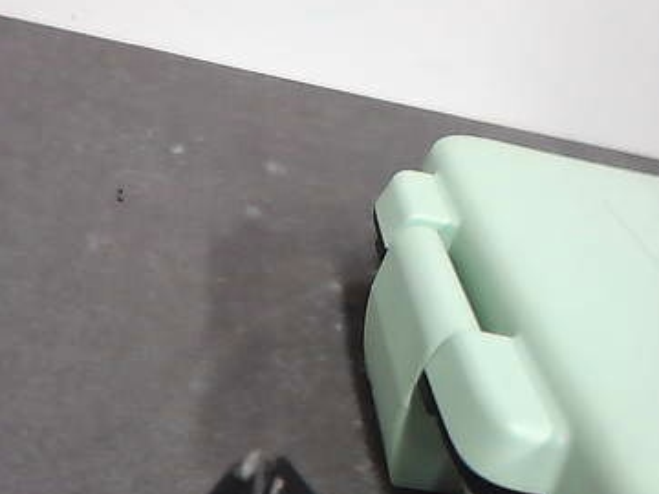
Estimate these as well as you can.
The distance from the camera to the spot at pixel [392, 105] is 715 mm.
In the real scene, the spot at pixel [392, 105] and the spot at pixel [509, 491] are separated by 518 mm, point to point.
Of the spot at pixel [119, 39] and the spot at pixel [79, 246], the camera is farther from the spot at pixel [119, 39].
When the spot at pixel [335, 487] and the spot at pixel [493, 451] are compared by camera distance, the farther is the spot at pixel [335, 487].
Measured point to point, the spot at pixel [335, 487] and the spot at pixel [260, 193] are 238 mm apart.
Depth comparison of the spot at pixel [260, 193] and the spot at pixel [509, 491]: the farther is the spot at pixel [260, 193].
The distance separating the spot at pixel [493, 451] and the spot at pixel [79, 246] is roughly 239 mm.
